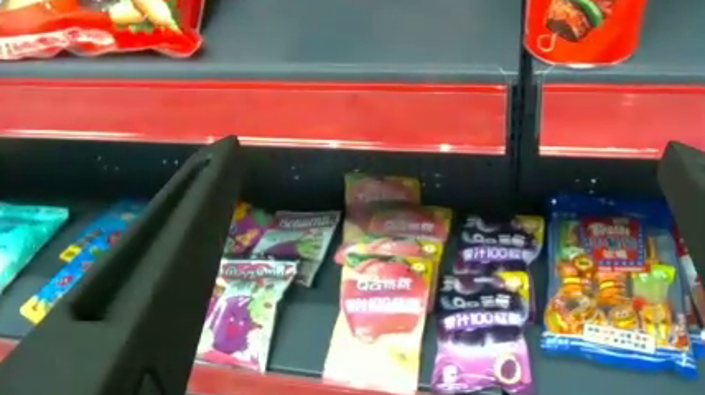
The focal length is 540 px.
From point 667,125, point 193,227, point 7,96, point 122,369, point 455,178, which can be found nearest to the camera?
point 122,369

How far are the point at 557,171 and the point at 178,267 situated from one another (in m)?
0.667

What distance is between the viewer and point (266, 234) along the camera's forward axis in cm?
79.4

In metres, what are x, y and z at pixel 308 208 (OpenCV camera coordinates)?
(-0.065, 0.017, 0.855)

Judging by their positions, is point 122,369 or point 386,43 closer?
point 122,369

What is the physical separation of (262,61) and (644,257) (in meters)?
0.520

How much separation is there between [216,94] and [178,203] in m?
0.248

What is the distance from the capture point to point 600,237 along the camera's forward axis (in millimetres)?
640

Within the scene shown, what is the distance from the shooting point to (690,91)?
9.69 inches

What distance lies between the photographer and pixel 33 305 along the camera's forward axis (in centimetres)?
74.3

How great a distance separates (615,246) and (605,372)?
157mm

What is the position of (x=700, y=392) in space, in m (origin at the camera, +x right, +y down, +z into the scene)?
(0.366, 0.206, 0.524)

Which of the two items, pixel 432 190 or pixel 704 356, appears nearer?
pixel 704 356

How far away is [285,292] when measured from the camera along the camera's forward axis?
0.691 meters

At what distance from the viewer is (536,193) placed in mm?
720

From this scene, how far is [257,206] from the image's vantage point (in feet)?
2.864

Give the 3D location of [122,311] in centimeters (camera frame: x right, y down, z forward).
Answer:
(-3.4, 1.7, 8.4)

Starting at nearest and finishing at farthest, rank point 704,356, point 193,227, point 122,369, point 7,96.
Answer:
point 122,369 < point 193,227 < point 7,96 < point 704,356

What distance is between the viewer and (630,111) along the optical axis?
258 millimetres

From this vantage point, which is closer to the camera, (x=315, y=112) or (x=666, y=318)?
(x=315, y=112)

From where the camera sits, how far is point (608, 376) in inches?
21.79

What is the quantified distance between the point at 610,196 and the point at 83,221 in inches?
30.83

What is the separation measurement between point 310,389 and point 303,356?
4.1 centimetres
